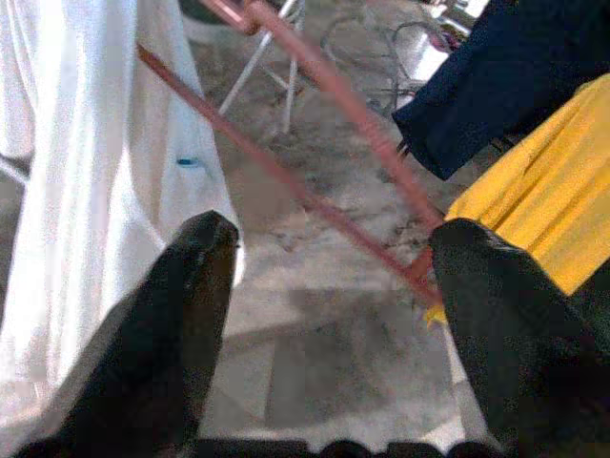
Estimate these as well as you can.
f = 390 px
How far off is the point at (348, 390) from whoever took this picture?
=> 33.1 in, roughly.
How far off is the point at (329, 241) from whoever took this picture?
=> 42.6 in, roughly.
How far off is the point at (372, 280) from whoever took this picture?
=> 40.9 in, roughly.
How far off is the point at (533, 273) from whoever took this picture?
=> 2.8 in, roughly.
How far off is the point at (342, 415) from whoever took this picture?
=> 31.8 in, roughly.
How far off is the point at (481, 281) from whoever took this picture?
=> 3.0 in, roughly.
